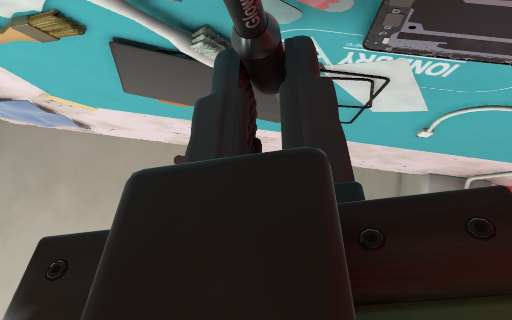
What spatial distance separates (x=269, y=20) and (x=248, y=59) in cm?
1.4

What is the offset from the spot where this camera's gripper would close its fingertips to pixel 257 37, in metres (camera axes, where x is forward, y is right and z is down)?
(-0.038, -0.005, -0.002)

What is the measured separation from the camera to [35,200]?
2237 millimetres

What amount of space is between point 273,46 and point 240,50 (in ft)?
0.03

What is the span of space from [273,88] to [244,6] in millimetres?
53

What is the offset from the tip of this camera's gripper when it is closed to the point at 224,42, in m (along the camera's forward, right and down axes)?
(0.066, -0.023, -0.032)

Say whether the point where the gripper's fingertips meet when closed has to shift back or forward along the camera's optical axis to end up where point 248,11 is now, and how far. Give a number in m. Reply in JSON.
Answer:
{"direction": "back", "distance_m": 0.051}

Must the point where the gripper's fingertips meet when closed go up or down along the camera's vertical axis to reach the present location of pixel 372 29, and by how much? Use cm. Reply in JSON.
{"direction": "up", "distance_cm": 2.6}

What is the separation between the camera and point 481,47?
7.12 inches

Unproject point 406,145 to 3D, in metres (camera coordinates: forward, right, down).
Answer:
(0.425, 0.164, -0.016)

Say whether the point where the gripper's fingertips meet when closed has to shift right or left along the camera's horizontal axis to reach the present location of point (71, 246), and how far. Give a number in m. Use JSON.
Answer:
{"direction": "left", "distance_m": 0.044}

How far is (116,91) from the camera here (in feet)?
1.22

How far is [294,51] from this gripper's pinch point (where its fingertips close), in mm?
21

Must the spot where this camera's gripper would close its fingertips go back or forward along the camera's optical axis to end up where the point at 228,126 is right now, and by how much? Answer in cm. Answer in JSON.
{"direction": "back", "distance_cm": 4.0}

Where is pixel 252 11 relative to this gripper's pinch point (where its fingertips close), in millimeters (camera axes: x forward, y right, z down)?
(-50, -6, -5)

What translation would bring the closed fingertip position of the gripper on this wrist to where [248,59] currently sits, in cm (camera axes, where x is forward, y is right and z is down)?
(-2.9, -0.8, 0.2)

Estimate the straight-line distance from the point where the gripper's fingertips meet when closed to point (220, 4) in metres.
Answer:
0.06

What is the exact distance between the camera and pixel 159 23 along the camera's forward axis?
201mm

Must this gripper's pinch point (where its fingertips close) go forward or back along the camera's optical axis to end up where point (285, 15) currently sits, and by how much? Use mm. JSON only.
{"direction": "forward", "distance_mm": 33}

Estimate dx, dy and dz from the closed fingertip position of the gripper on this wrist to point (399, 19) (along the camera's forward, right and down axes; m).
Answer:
(0.012, 0.056, -0.026)
